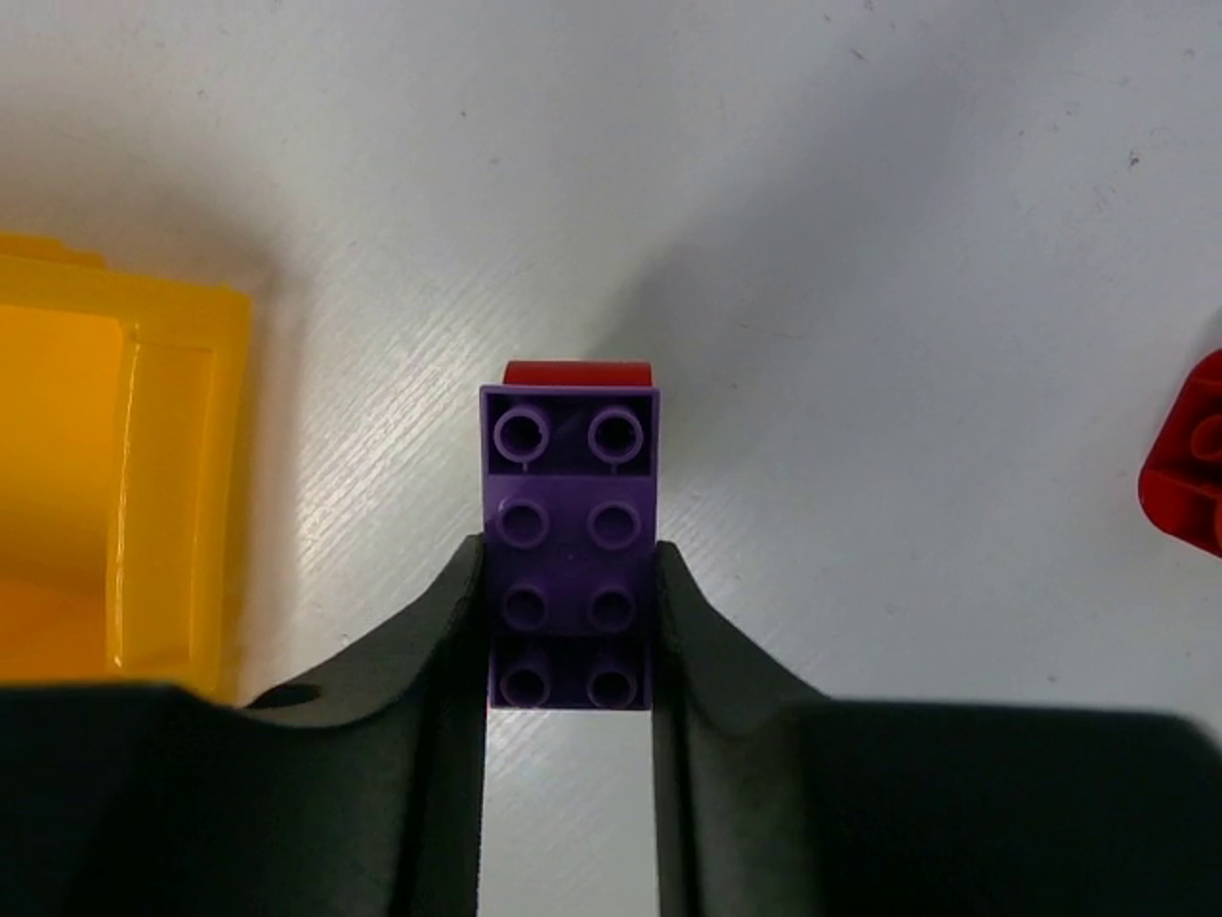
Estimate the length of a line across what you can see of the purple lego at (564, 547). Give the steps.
Physical size ≈ 3.0 cm
Opposite edges: (485, 547), (653, 547)
Size in pixels = 653 − 485 = 168 px
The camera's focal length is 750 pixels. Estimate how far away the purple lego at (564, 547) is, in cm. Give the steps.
Distance = focal length × physical size / size in pixels = 750 × 3.0 / 168 = 13.4 cm
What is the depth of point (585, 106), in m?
0.20
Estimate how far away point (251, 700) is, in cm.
3.4
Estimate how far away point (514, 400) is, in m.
0.13
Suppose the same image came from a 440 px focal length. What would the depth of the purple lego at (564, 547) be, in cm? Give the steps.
Distance = focal length × physical size / size in pixels = 440 × 3.0 / 168 = 7.9 cm
